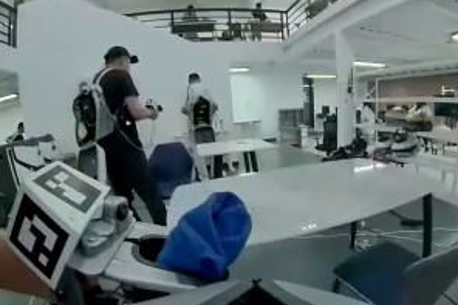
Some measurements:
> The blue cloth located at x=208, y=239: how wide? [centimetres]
~5.7 centimetres
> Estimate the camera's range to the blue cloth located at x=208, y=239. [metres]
~0.189 metres
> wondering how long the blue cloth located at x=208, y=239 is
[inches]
~3.2 inches
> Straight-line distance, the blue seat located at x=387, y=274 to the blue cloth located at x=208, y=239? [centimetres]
~88.0 centimetres
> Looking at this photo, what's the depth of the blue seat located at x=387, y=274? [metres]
~0.798 metres
